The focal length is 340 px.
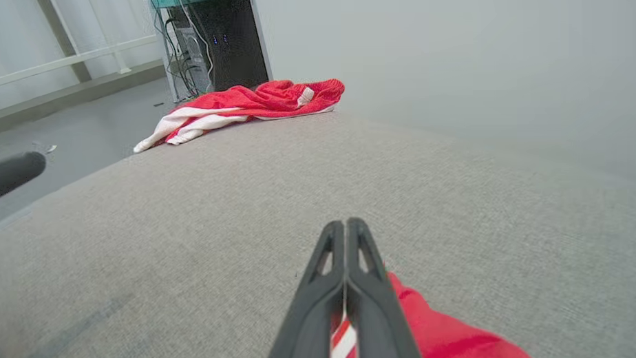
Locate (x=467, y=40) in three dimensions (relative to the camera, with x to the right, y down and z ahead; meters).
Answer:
(0.259, -0.240, 0.588)

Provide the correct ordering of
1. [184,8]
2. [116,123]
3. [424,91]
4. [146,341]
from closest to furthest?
[146,341] < [424,91] < [184,8] < [116,123]

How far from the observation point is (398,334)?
5.9cm

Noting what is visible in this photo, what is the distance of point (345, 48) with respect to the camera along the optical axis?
2.587ft

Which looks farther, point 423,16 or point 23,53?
point 23,53

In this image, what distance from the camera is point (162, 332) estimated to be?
205 mm

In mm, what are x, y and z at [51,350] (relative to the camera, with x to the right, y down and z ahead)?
(-171, 110, 217)

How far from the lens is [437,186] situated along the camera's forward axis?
0.944ft

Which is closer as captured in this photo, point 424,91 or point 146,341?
point 146,341

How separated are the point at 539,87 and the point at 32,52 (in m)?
2.54

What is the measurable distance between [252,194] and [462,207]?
0.18m

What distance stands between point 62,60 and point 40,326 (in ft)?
7.89

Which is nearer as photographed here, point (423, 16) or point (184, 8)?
point (423, 16)

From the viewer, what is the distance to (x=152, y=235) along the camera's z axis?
292mm

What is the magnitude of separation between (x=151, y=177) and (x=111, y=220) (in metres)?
0.08

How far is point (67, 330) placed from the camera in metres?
0.23

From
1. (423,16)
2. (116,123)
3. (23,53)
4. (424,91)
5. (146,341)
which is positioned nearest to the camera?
(146,341)

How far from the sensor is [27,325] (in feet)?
0.79

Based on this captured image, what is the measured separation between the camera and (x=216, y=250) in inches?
10.17

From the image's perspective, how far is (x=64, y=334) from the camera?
22.5cm

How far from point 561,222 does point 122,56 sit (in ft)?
8.46

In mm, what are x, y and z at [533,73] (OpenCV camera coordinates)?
(347, -171, 534)

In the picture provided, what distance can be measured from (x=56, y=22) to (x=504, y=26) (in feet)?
7.90
